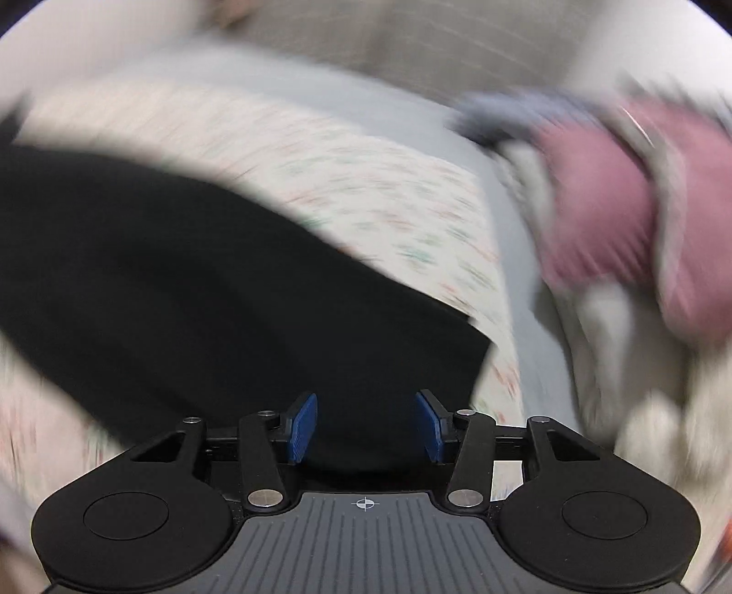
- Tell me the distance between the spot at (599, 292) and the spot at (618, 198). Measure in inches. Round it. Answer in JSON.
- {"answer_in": 5}
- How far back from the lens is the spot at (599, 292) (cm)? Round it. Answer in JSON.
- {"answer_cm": 33}
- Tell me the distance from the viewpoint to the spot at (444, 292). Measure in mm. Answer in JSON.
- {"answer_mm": 425}
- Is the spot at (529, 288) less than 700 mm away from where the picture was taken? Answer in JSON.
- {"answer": true}
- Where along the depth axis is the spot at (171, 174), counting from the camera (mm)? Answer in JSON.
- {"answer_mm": 366}
